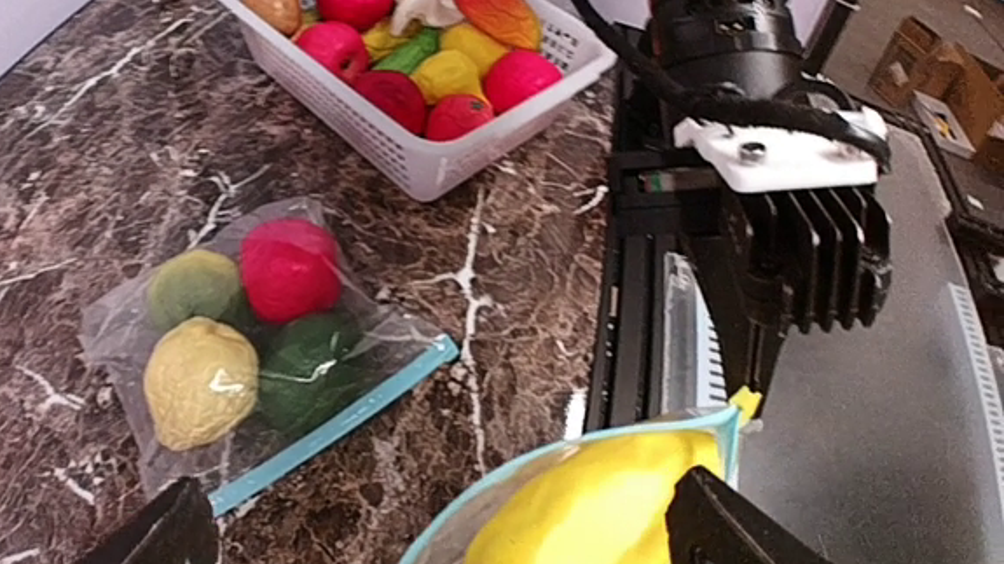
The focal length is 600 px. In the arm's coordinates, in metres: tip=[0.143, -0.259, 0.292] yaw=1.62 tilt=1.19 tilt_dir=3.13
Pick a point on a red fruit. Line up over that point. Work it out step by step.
Red fruit: pixel (288, 257)
Going straight down, the gripper lands: below the picture
Error right in the picture ≈ -0.071 m
Error up in the picture ≈ 0.208 m
Picture right, in the arm's axes = (cos(yaw), sin(yaw)) = (cos(1.62), sin(1.62)) = (-0.049, 0.999)
Picture up, in the arm's axes = (-sin(yaw), cos(yaw)) = (-0.999, -0.049)
Move = error right * picture right + error up * picture up = -0.071 * (-0.049, 0.999) + 0.208 * (-0.999, -0.049) = (-0.204, -0.081) m
Goal = tip + move = (0.143, -0.259) + (-0.204, -0.081) = (-0.061, -0.340) m
Length of the move = sqrt((-0.204)^2 + (-0.081)^2) = 0.219 m
Already lined up (within 0.02 m)? 0.219 >= 0.02, so no
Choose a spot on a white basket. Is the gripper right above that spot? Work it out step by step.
White basket: pixel (423, 166)
Going straight down, the gripper lands: below the picture
Error right in the picture ≈ 0.016 m
Error up in the picture ≈ 0.312 m
Picture right, in the arm's axes = (cos(yaw), sin(yaw)) = (cos(1.62), sin(1.62)) = (-0.049, 0.999)
Picture up, in the arm's axes = (-sin(yaw), cos(yaw)) = (-0.999, -0.049)
Move = error right * picture right + error up * picture up = 0.016 * (-0.049, 0.999) + 0.312 * (-0.999, -0.049) = (-0.312, 0.001) m
Goal = tip + move = (0.143, -0.259) + (-0.312, 0.001) = (-0.169, -0.258) m
Length of the move = sqrt((-0.312)^2 + 0.001^2) = 0.312 m
Lined up (within 0.02 m)? 0.312 >= 0.02, so no
